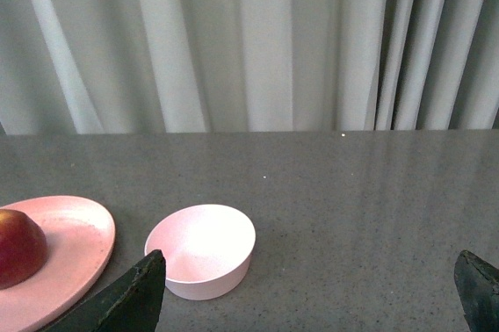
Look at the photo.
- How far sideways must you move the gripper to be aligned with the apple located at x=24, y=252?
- 0.295 m to the left.
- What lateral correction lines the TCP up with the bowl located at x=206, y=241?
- 0.106 m to the left.
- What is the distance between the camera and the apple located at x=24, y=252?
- 0.386 m.
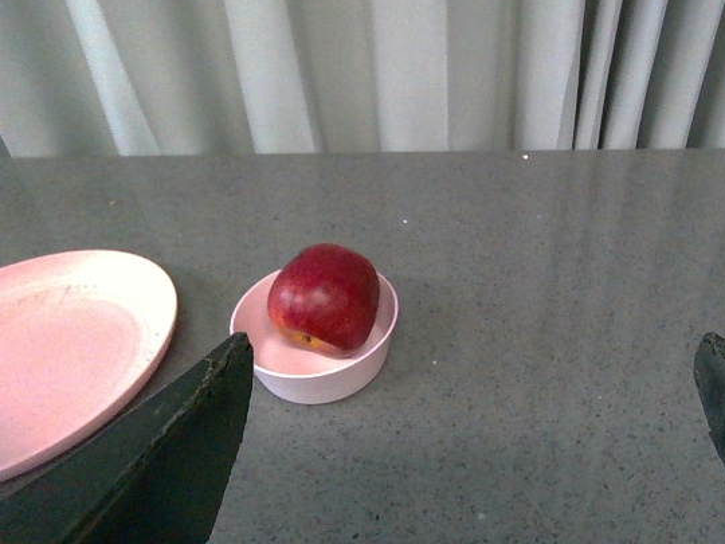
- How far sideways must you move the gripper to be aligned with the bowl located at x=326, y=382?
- 0.077 m to the left.
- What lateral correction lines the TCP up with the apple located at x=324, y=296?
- 0.081 m to the left.
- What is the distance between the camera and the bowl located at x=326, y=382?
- 0.355 m.
